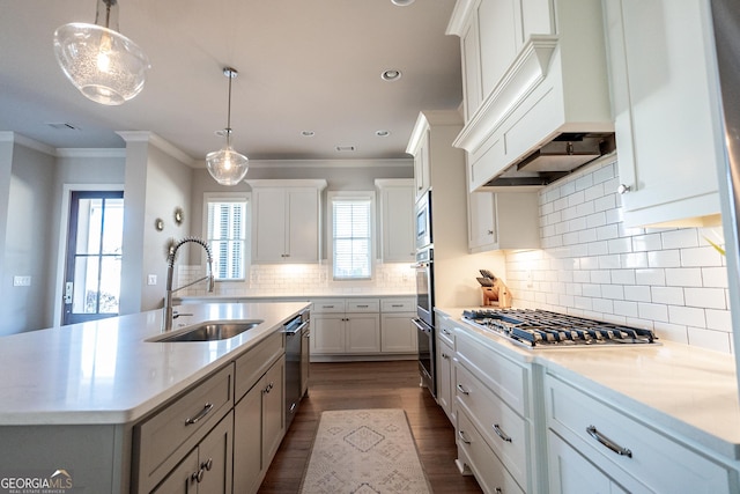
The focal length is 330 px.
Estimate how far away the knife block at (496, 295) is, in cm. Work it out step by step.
Edge pixels: (481, 294), (511, 294)
Real size ~ 24.1 cm
Size in the image = 511 - 481 = 30 px
Depth = focal length * real size / size in the image = 330 * 24.1 / 30 = 265.1 cm
